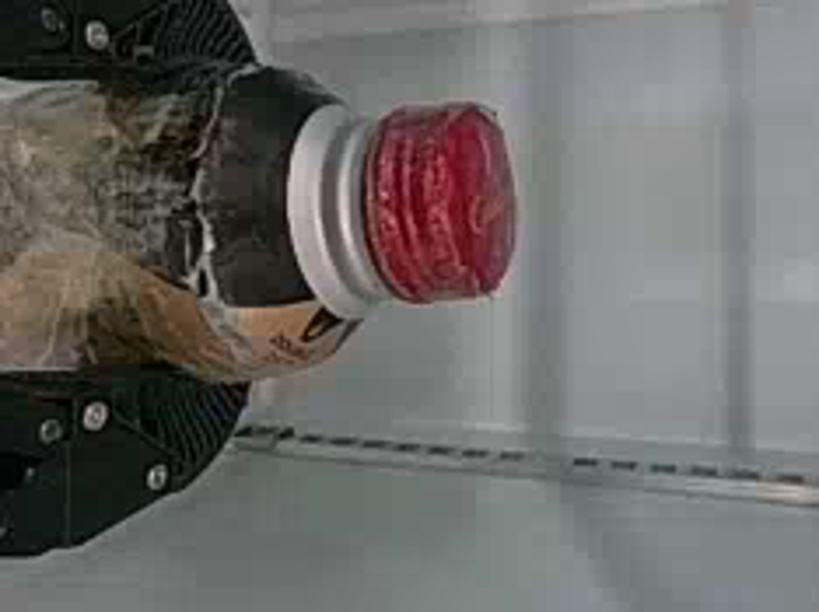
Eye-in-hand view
1. Suppose the robot picks up the red cap @ (442, 187), then the bottle @ (173, 215). Which way does its hand move between the picks, left or right?
(A) left
(B) right
A
2. Asked which side of the red cap @ (442, 187) the bottle @ (173, 215) is on, which answer would be the truth, left or right?
(A) right
(B) left
B
